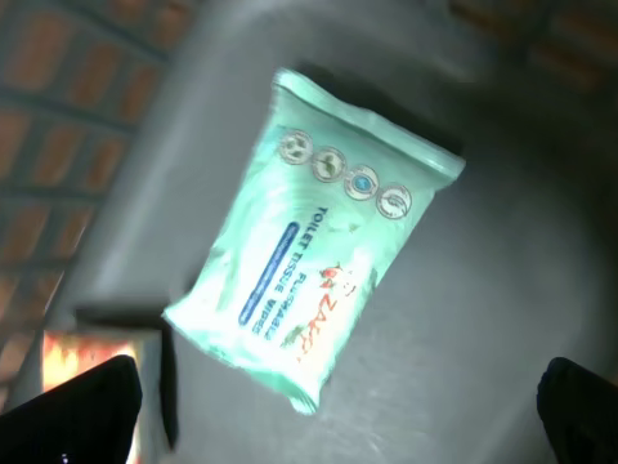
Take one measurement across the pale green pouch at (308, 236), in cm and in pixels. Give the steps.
True span ≈ 12.7 cm
Edges: (240, 366), (373, 113)
Apparent span = √((373 − 240)² + (366 − 113)²) = 286 px
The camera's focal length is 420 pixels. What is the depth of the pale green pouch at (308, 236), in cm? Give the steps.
Distance = focal length × true span / apparent span = 420 × 12.7 / 286 = 18.7 cm
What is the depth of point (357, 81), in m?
0.19
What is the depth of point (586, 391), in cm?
7.8
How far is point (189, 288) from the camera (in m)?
0.21
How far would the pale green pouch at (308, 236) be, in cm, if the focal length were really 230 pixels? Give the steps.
Distance = focal length × true span / apparent span = 230 × 12.7 / 286 = 10.2 cm
